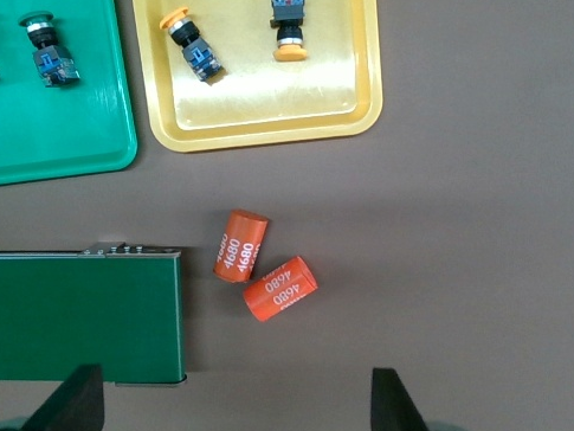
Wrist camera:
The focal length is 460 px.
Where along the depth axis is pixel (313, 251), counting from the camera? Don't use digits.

Fifty-seven centimetres.

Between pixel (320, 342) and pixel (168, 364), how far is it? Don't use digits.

Nineteen centimetres.

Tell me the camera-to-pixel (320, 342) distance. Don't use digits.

Fifty-nine centimetres.

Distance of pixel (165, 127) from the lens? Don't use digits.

Fifty-two centimetres.

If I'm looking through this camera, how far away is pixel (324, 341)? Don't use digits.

Fifty-nine centimetres.

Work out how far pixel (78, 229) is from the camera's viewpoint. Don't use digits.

Fifty-six centimetres.

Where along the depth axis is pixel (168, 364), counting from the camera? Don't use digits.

Fifty-three centimetres.

